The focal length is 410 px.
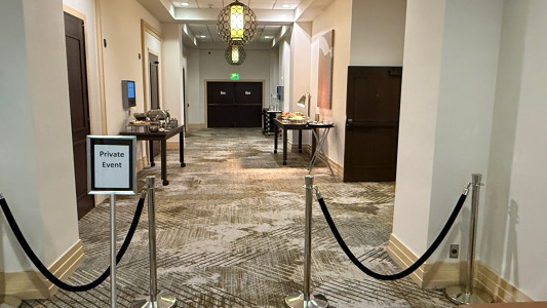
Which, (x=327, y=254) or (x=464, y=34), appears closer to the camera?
(x=464, y=34)

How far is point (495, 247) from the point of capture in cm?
287

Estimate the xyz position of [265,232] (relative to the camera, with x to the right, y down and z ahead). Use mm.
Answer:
(-84, 792, 4120)

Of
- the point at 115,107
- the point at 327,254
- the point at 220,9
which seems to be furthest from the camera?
the point at 220,9

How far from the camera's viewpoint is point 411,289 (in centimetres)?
299

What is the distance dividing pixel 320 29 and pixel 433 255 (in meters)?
6.28

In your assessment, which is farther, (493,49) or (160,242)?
(160,242)

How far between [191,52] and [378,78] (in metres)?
10.9

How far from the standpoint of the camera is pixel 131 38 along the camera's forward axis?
6.77 m

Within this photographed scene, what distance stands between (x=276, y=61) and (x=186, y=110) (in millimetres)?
3966

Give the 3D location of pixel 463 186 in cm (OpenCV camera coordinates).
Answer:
(136, 23, 297)

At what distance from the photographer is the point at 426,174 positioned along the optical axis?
118 inches

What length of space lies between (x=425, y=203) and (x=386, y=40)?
385 cm

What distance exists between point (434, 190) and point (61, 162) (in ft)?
8.94

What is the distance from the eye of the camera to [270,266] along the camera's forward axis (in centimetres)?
334

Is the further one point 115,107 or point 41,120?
point 115,107

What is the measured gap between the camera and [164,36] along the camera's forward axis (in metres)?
9.87

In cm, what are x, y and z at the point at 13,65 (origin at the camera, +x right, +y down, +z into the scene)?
(-164, -56, 253)

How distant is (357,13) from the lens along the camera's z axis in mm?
6113

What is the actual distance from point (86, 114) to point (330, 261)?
3272 mm

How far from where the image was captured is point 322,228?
4271 mm

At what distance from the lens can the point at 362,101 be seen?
6261 millimetres

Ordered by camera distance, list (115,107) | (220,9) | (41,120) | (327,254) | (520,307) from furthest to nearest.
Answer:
1. (220,9)
2. (115,107)
3. (327,254)
4. (41,120)
5. (520,307)
